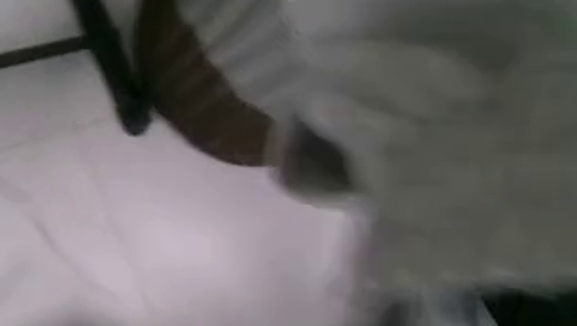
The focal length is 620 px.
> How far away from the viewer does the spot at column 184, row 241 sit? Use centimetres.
about 81.4cm
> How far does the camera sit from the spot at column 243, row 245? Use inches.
about 34.2in
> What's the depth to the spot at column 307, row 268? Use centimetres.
about 92.4cm
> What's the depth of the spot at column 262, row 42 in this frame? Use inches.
about 25.0in
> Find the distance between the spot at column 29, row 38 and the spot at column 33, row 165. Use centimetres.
about 17.0cm
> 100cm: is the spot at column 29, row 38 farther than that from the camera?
no
